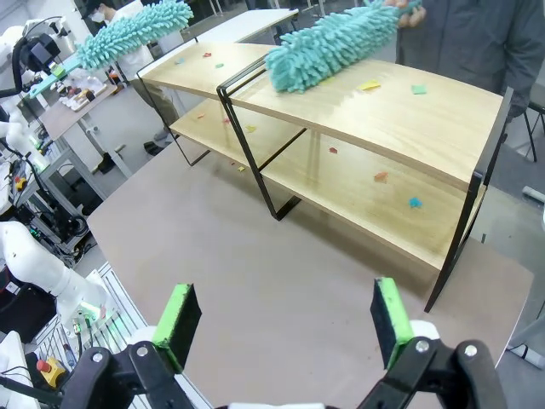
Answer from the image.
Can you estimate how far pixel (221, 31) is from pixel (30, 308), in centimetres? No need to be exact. 236
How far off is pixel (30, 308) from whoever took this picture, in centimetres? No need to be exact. 161
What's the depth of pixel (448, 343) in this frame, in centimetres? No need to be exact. 45
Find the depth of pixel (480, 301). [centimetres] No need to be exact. 47
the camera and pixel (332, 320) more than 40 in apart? No
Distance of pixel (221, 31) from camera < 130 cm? No
